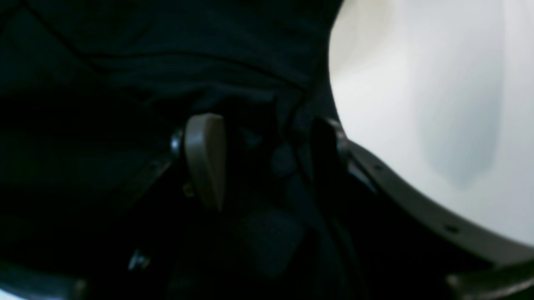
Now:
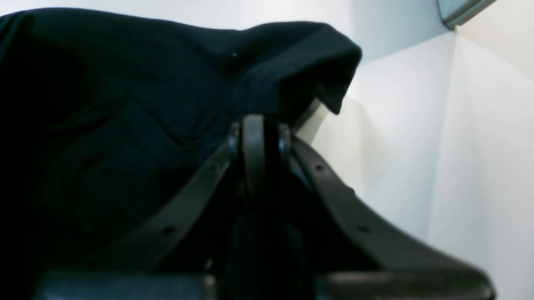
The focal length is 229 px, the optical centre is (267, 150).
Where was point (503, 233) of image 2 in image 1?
out of view
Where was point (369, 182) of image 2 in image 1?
[432, 61]
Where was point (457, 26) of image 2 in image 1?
out of view
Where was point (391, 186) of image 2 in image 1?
[466, 67]
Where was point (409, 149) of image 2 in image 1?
[492, 16]
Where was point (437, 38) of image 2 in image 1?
out of view
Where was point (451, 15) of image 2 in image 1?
out of view
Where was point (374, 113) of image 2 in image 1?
out of view
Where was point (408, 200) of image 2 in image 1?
[489, 89]
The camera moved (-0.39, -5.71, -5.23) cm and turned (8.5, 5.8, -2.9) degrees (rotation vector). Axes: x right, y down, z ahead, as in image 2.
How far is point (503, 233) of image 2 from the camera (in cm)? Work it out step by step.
Same point in image 1: out of view, so can't triangulate
Estimated depth ≈ 23.8 cm
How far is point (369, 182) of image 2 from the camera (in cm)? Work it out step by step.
Same point in image 1: (432, 61)
Lens distortion: small
Corrected for the turn = (432, 61) rotated by (-8.5, -5.8, 2.9) degrees = (396, 109)
Shift in y = 109 - 182 = -73 px
Pixels from centre = 109 - 150 = -41 px
Depth = (focal length · move down - pixels from centre · move ahead) / shift = (229 · (-5.71) - (-41) · (-5.23)) / (-73) = (-1307.59 - 214.43) / (-73) = -1522.02 / (-73) = 20.8 cm
